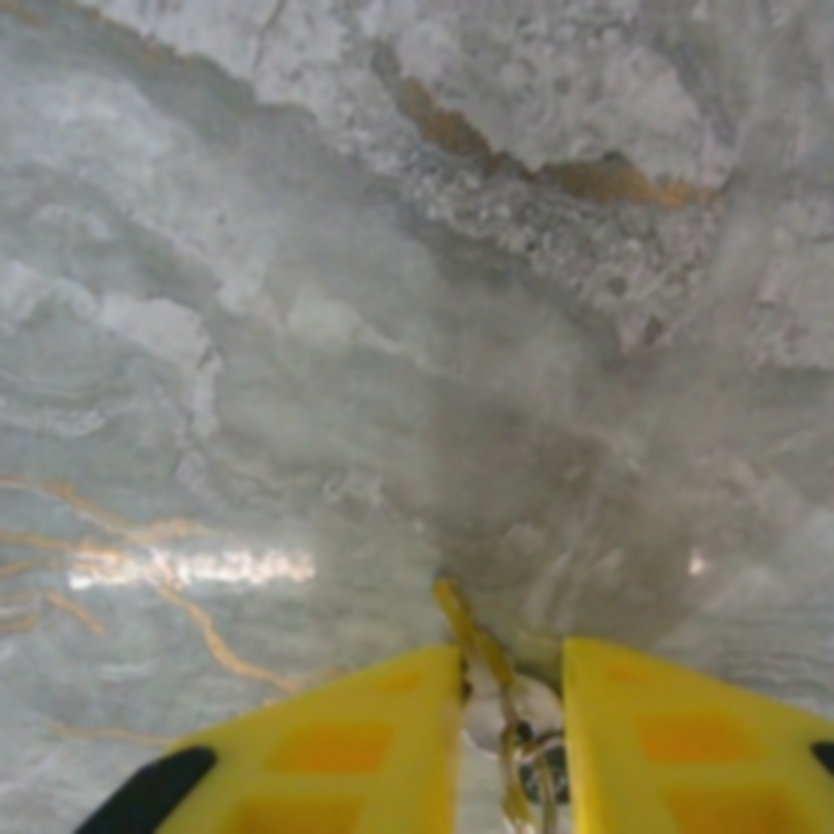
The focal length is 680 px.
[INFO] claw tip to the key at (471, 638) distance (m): 0.01
